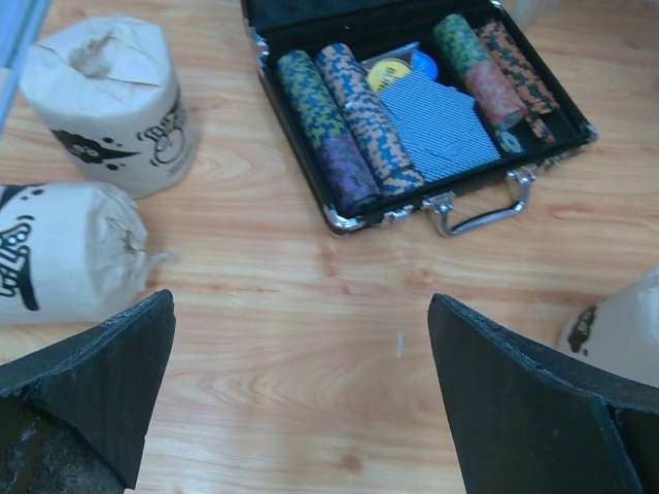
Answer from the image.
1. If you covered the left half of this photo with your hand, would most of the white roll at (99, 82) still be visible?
no
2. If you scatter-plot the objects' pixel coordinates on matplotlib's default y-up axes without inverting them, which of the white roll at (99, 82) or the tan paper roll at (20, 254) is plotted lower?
the white roll
